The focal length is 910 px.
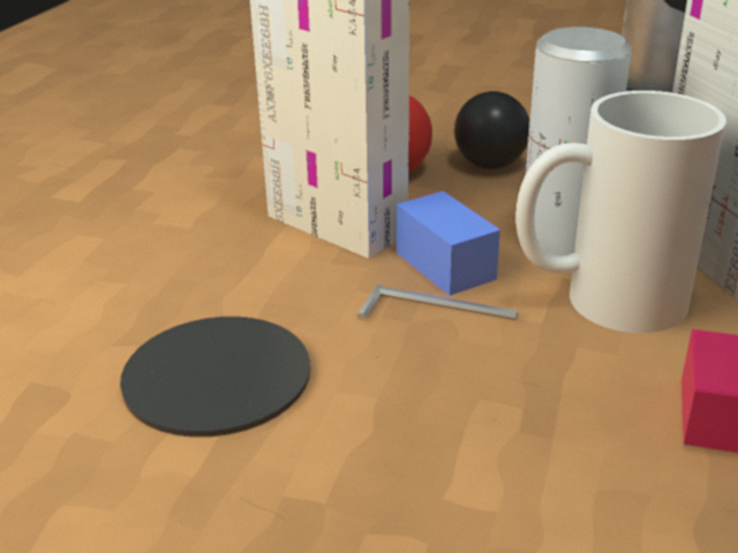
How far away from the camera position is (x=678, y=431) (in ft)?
1.413

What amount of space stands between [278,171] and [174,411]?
0.205m

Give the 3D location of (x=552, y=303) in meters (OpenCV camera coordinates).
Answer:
(0.106, 0.016, 0.526)

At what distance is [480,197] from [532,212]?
15.7 centimetres

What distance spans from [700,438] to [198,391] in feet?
0.791

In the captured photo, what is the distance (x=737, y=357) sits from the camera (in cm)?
42.4

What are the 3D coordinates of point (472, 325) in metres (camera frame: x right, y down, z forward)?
(0.058, 0.027, 0.509)

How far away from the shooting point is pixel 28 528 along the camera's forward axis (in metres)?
0.388

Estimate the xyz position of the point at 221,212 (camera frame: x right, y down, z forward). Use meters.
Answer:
(-0.101, -0.044, 0.630)

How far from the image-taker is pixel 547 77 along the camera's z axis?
511 mm

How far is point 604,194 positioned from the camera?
1.544 ft

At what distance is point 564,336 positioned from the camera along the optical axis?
0.498 m

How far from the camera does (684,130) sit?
49.5cm

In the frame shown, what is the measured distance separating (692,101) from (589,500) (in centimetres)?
22.5

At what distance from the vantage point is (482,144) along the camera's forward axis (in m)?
0.651

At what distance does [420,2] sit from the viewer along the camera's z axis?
1079 millimetres
